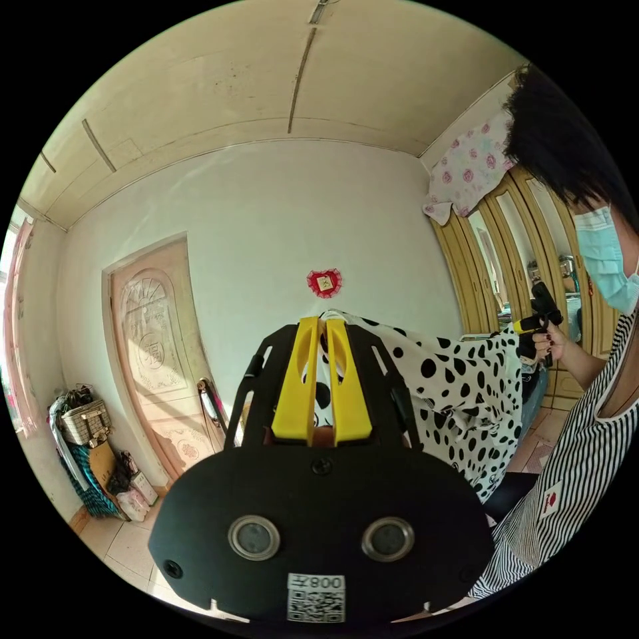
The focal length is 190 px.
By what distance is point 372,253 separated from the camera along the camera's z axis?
1642mm

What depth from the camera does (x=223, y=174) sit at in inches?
51.88

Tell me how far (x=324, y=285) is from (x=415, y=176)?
6.894 feet

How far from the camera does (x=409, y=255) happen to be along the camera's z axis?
5.728 feet

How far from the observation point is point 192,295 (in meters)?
1.309

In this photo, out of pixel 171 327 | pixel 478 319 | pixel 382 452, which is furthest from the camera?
pixel 478 319

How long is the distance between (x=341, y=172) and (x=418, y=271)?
133.9 centimetres

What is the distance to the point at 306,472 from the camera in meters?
0.046

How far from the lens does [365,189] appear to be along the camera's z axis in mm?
1650

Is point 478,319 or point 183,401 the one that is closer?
point 183,401

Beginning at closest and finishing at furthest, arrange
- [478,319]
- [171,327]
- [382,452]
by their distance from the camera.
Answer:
[382,452] < [171,327] < [478,319]

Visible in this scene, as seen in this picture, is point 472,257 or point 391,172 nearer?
point 472,257

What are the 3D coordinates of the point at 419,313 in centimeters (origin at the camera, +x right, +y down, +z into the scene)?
(98.8, -11.4, 174.8)

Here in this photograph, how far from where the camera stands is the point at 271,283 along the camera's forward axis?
1435 mm

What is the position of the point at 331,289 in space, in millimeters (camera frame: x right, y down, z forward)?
(72, -294, 1542)

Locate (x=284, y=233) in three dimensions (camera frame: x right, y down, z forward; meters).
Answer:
(-0.324, -0.780, 1.461)

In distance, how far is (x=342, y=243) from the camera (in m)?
1.577

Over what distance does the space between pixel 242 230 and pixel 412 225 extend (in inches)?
69.21

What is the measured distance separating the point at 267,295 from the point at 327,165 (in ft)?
5.078

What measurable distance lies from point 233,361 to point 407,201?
2.462 m

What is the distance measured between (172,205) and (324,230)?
1.520 meters

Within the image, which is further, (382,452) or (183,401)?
(183,401)

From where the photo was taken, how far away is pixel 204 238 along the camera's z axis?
1.302 metres
